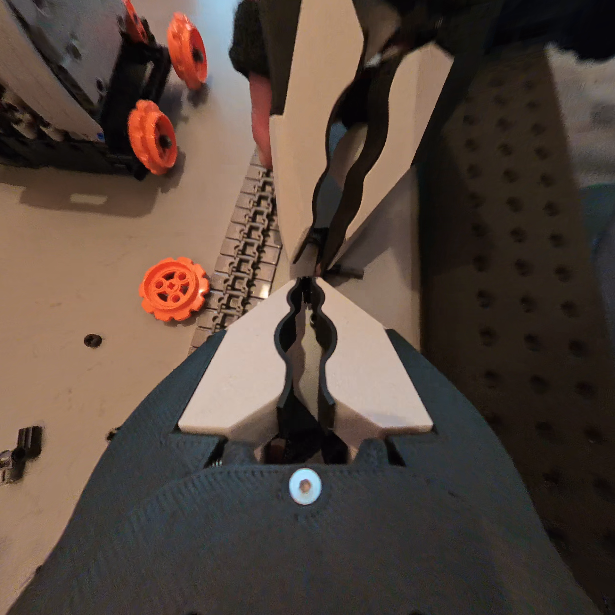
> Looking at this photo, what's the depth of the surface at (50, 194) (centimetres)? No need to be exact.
It's about 18 cm away.
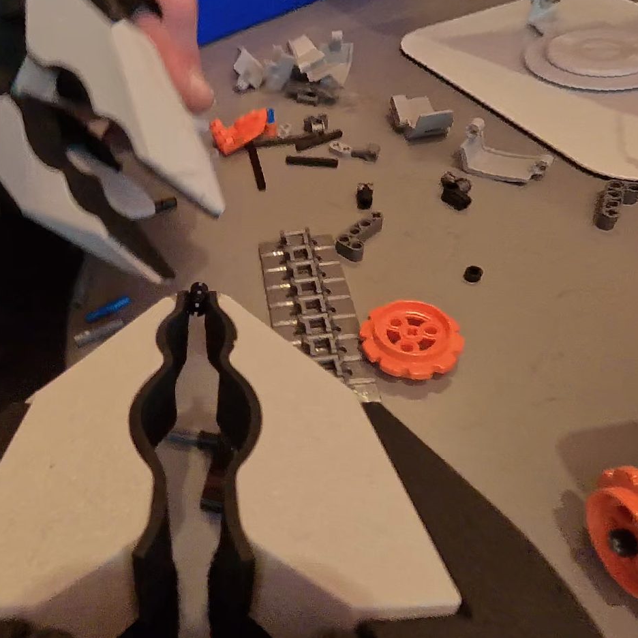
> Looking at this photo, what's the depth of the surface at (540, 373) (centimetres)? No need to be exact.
It's about 24 cm away.
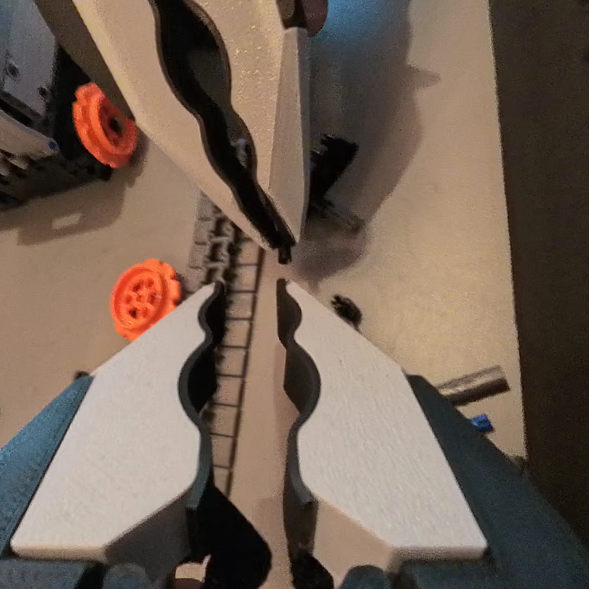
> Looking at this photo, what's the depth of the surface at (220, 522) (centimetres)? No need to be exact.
It's about 17 cm away.
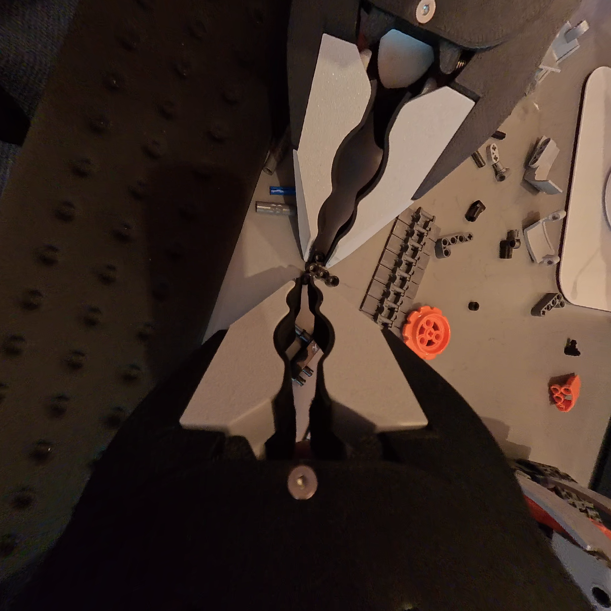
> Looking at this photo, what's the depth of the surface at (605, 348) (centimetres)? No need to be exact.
It's about 27 cm away.
